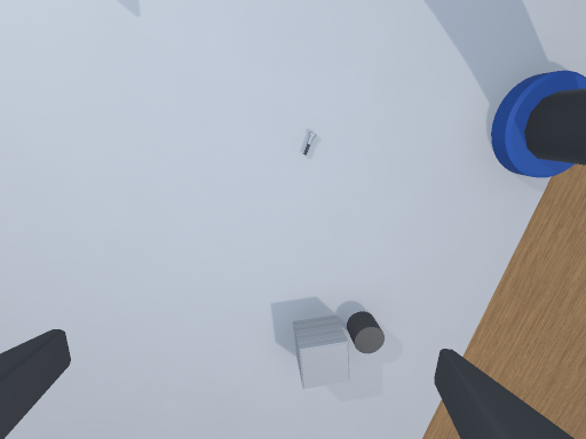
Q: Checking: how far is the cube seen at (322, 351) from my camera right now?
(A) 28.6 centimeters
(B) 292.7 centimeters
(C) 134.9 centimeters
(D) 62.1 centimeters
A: (A)
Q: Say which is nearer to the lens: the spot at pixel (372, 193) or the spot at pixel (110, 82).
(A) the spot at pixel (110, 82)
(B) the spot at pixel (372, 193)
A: (A)
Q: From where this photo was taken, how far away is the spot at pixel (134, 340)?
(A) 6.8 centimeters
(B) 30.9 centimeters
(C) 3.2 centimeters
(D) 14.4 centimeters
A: (B)
